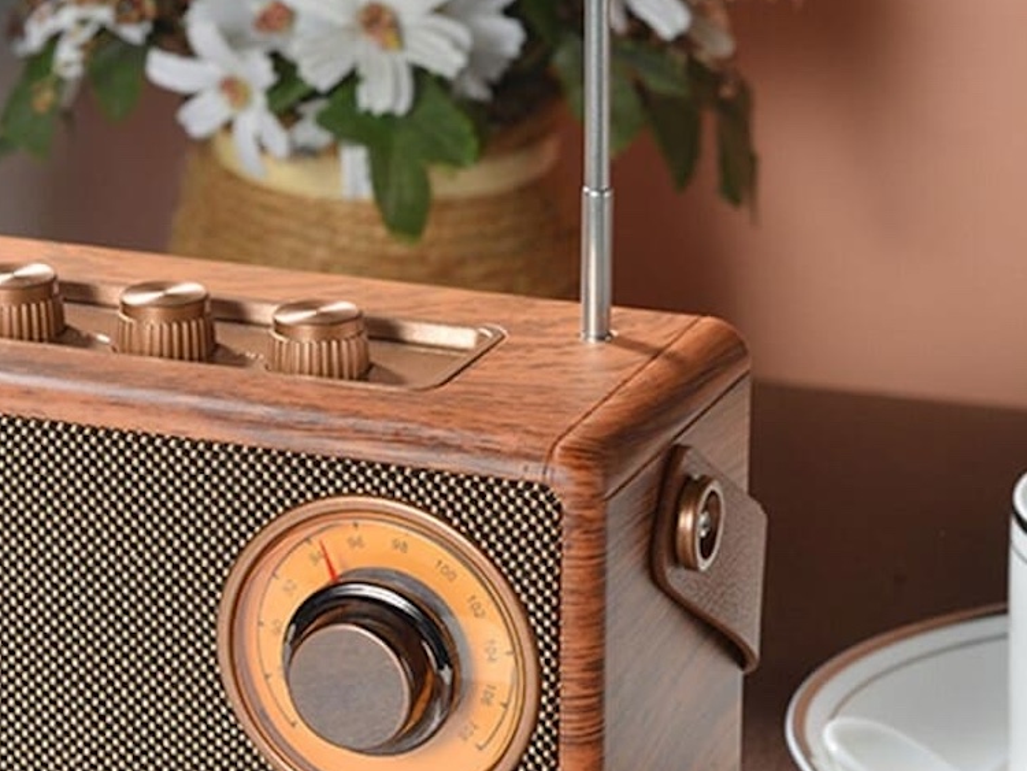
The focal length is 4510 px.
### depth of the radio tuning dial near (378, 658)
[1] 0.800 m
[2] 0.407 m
[1]

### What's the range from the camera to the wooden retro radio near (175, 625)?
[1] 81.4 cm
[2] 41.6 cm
[1]

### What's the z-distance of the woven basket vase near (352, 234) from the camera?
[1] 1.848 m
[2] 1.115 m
[2]

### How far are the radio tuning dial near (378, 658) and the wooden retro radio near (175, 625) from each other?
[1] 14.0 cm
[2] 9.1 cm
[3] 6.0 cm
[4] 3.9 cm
[4]

